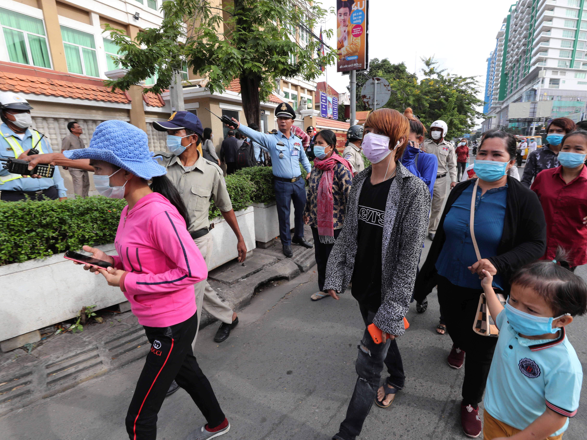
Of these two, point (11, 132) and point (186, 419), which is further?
point (11, 132)

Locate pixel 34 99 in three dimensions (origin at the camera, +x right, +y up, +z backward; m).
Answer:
(-6.45, 3.00, -8.20)

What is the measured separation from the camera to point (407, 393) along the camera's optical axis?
99.0 inches

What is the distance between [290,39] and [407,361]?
17.0 feet

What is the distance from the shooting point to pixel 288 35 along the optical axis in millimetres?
5809

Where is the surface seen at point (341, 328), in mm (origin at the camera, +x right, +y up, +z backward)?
(516, -1163, -3447)

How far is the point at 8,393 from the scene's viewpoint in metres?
2.53

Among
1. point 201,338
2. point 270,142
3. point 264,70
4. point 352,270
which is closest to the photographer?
point 352,270

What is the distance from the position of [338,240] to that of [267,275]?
2.61 m

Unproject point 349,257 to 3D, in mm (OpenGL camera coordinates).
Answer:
(369, -246, -2101)

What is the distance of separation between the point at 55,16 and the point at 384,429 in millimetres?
13681

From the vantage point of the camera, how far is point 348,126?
80.0 ft

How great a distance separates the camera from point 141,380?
1700 millimetres

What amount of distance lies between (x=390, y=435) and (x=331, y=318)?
5.14ft

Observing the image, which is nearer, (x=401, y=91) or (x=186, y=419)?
(x=186, y=419)

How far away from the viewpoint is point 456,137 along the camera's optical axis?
2467 centimetres

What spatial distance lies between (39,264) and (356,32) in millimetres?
8621

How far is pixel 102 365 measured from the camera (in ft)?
9.37

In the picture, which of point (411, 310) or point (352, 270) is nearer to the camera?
point (352, 270)

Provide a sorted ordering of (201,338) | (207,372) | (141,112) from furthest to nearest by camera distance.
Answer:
1. (141,112)
2. (201,338)
3. (207,372)

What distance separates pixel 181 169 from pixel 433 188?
4424mm

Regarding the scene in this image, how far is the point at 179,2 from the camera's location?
550cm

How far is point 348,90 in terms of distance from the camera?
4376 centimetres
